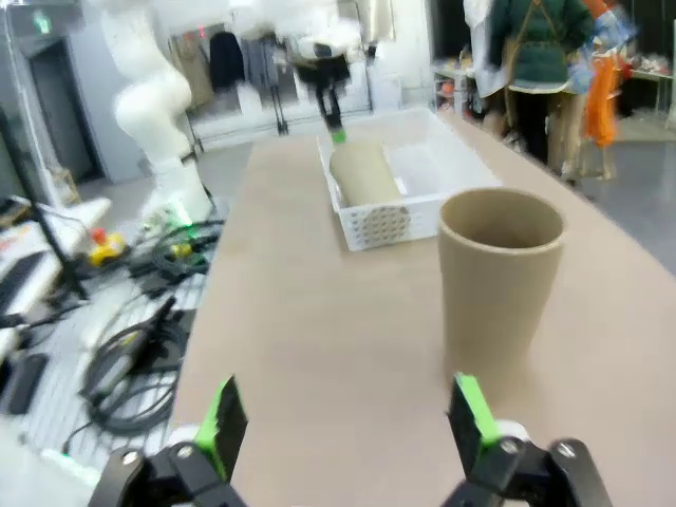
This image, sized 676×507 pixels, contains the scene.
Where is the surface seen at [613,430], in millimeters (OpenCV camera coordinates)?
(226, 135, 239)

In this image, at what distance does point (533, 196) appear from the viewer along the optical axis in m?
0.25

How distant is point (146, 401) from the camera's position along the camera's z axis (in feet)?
1.67

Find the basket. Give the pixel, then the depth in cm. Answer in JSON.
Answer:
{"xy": [378, 225], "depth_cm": 47.2}

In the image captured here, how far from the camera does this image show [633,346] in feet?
0.98

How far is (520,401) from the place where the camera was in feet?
0.94

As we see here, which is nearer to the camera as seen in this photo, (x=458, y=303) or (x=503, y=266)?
(x=503, y=266)

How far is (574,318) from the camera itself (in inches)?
13.65

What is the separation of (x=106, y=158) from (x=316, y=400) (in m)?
4.29

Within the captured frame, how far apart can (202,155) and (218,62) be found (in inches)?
40.42

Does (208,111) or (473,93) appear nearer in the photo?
(473,93)

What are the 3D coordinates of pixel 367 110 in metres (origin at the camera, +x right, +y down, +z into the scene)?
(0.295, -1.665, 3.843)

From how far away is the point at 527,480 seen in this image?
8.1 cm

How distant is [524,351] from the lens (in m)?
0.27

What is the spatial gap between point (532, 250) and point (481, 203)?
0.08 m

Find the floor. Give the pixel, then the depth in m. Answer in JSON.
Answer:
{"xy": [61, 397], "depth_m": 0.515}

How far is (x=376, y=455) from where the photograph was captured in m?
0.27

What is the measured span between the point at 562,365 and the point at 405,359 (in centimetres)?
15.0
